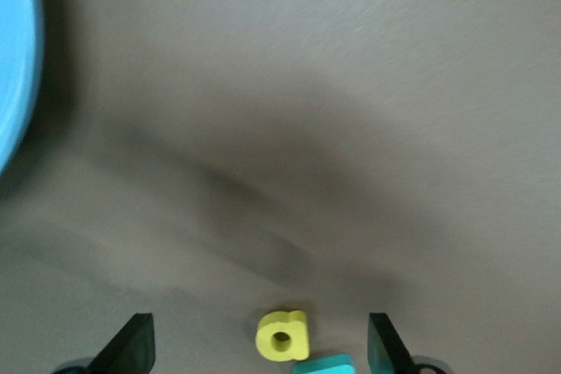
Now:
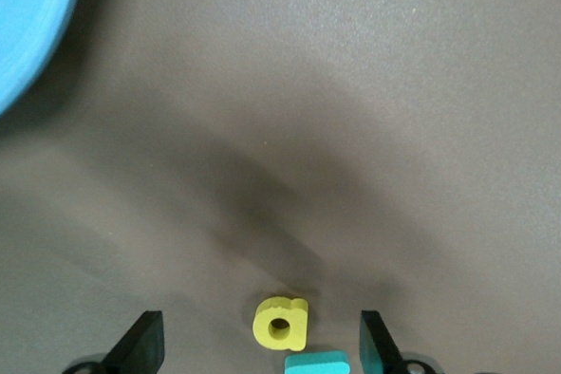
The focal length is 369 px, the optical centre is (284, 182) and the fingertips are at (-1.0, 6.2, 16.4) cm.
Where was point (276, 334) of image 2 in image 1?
[280, 346]
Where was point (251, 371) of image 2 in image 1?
out of view
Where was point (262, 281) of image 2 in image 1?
[260, 298]
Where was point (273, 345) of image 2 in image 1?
[278, 357]
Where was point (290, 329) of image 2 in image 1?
[292, 341]
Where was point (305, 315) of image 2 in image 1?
[304, 326]
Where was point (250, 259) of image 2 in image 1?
[247, 277]
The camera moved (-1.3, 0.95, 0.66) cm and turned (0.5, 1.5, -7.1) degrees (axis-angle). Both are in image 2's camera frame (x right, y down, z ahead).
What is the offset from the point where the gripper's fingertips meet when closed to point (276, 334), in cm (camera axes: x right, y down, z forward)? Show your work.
Match in image 1: (280, 346)
Lens distortion: small
With the camera's turn undone = (280, 346) rotated by (-0.5, -1.5, 7.1) degrees = (250, 348)
Disparity in x = 250 - 276 = -26 px
Pixels from centre = 250 - 284 = -34 px
Depth = (focal length * move right - pixels from centre * move ahead) / disparity = (369 * (-1.3) - (-34) * 0.66) / (-26) = (-479.7 - (-22.44)) / (-26) = -457.26 / (-26) = 17.6 cm
Right of the camera = (x - centre x) * depth / focal length = (276 - 284) * 17.6 / 369 = -0.4 cm
Down from the camera = (y - centre y) * depth / focal length = (334 - 182) * 17.6 / 369 = 7.2 cm
Offset = (right, down, depth) - fingertips = (-0.4, 7.2, 17.6) - (-1.0, 6.2, 16.4) = (0.6, 1.0, 1.2) cm
Would the fingertips close on that exact spot? maybe
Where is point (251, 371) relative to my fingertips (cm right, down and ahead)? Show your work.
Match in image 1: out of view, so can't triangulate
Estimated depth: about 18.4 cm
Right of the camera = (x - centre x) * depth / focal length = (251 - 284) * 18.4 / 369 = -1.6 cm
Down from the camera = (y - centre y) * depth / focal length = (371 - 182) * 18.4 / 369 = 9.4 cm
Offset = (right, down, depth) - fingertips = (-1.6, 9.4, 18.4) - (-1.0, 6.2, 16.4) = (-0.6, 3.2, 2.0) cm
Would the fingertips close on that exact spot? no
